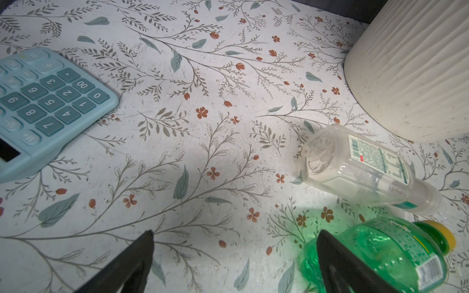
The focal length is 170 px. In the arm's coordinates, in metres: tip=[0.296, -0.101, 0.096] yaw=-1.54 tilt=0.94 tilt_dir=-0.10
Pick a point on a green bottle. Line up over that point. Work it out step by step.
Green bottle: pixel (403, 248)
Going straight down, the gripper lands at: (218, 238)
Offset right in the picture ≈ 0.147 m
Offset up in the picture ≈ -0.008 m
Picture right, in the arm's axes = (cos(yaw), sin(yaw)) = (cos(-1.54), sin(-1.54)) = (0.031, -1.000)
Picture up, in the arm's axes = (-sin(yaw), cos(yaw)) = (1.000, 0.031)
Move = offset right × picture right + offset up × picture up = 0.147 × (0.031, -1.000) + (-0.008) × (1.000, 0.031) = (-0.003, -0.147) m
Goal = tip + move = (0.296, -0.101) + (-0.003, -0.147) = (0.293, -0.248) m
Length of the move = √((-0.003)² + (-0.147)²) = 0.147 m
Already lined up (within 0.02 m)? 0.147 ≥ 0.02, so no
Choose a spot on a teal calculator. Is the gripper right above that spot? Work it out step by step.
Teal calculator: pixel (54, 100)
Going straight down, the gripper lands at: (218, 238)
Offset right in the picture ≈ -0.175 m
Offset up in the picture ≈ 0.120 m
Picture right, in the arm's axes = (cos(yaw), sin(yaw)) = (cos(-1.54), sin(-1.54)) = (0.031, -1.000)
Picture up, in the arm's axes = (-sin(yaw), cos(yaw)) = (1.000, 0.031)
Move = offset right × picture right + offset up × picture up = -0.175 × (0.031, -1.000) + 0.120 × (1.000, 0.031) = (0.115, 0.179) m
Goal = tip + move = (0.296, -0.101) + (0.115, 0.179) = (0.411, 0.078) m
Length of the move = √(0.115² + 0.179²) = 0.213 m
Lined up (within 0.02 m)? 0.213 ≥ 0.02, so no
